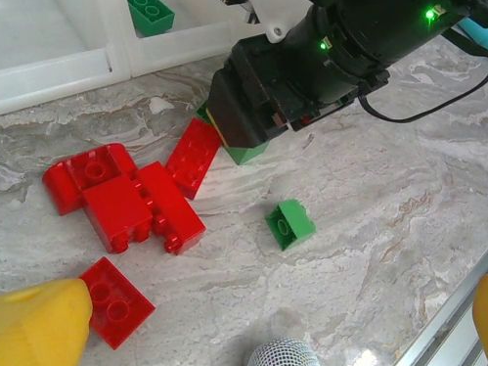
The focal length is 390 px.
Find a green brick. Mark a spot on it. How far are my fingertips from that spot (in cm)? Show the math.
Where the fingertips would meet: pixel (279, 299), depth ≈ 9.3 cm
Green brick: pixel (290, 225), depth ≈ 29.8 cm
Forward = object depth - fingertip depth = 29.8 - 9.3 = 20.5 cm
Right of the fingertips ≈ 1.1 cm
Down from the fingertips ≈ 1.9 cm
Total distance = √(forward² + right² + down²) = √(20.5² + 1.1² + 1.9²) = 20.6 cm
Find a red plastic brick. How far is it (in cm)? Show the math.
Position in the image: (120, 308)
Opposite edges: (82, 274), (135, 329)
Size in the image = √((135 - 82)² + (329 - 274)²) = 76 px
Actual size ≈ 4.7 cm
Depth = focal length × actual size / size in the image = 390 × 4.7 / 76 = 24.1 cm
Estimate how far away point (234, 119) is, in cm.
27.6
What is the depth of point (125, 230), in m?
0.25
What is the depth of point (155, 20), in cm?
37.9
